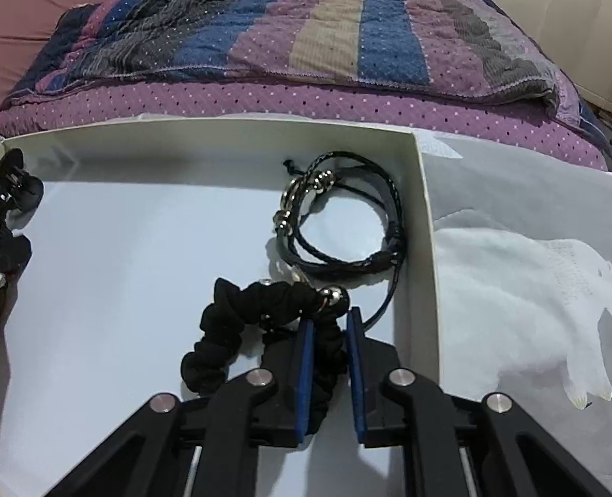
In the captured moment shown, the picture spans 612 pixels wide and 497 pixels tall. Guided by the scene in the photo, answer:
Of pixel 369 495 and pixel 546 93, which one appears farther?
pixel 546 93

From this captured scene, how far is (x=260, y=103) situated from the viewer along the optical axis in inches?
26.03

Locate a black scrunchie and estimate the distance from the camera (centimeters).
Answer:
[244,324], 12.7 centimeters

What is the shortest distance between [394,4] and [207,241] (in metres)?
1.192

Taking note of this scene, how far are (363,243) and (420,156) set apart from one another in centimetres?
5.1

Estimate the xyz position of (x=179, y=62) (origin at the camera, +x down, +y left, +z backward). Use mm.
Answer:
(-484, 345, -690)

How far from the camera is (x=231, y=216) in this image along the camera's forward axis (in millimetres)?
166

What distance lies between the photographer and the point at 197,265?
0.152 m

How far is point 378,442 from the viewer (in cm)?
6.5

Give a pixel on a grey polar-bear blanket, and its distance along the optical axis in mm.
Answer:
[560, 287], 138 mm

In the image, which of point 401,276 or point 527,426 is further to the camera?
point 401,276

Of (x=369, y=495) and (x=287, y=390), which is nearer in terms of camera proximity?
(x=287, y=390)

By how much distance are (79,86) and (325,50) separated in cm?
80.5

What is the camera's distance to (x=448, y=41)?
70.8 centimetres

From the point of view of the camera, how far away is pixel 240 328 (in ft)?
0.410

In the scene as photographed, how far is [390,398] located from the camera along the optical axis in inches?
2.84

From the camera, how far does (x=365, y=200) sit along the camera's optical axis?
167 mm

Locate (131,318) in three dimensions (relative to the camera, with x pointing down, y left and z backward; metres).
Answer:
(0.035, 0.087, -0.139)

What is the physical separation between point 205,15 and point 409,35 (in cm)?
70.8
